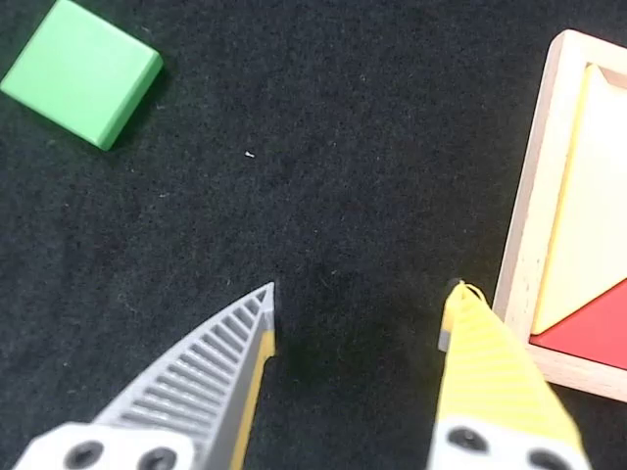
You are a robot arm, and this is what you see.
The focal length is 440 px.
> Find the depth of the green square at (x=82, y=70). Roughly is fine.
6 inches
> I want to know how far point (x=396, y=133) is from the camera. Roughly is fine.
6 inches
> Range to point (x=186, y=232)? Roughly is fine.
6 inches
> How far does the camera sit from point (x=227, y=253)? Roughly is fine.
6 inches
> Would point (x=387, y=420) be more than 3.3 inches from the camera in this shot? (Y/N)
Y
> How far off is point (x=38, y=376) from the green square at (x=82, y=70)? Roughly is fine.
4 inches
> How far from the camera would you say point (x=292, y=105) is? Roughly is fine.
6 inches
